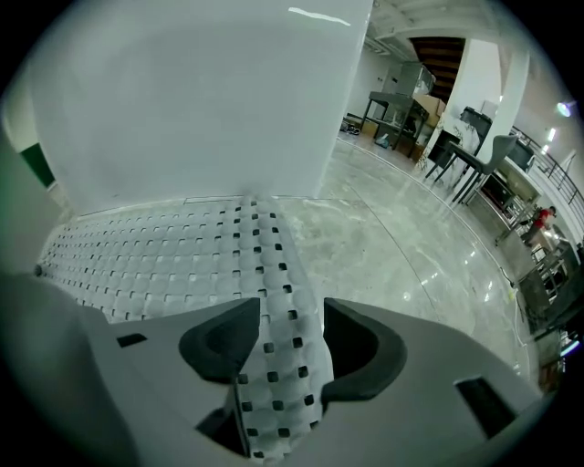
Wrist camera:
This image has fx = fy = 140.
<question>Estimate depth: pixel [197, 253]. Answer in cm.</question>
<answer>15.7 cm</answer>
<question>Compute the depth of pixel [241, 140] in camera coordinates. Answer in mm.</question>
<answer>173 mm</answer>
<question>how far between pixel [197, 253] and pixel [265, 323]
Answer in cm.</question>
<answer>12.0 cm</answer>
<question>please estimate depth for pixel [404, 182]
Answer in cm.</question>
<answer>53.5 cm</answer>
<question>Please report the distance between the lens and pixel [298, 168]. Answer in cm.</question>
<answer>22.7 cm</answer>
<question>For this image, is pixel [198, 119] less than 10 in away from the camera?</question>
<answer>yes</answer>
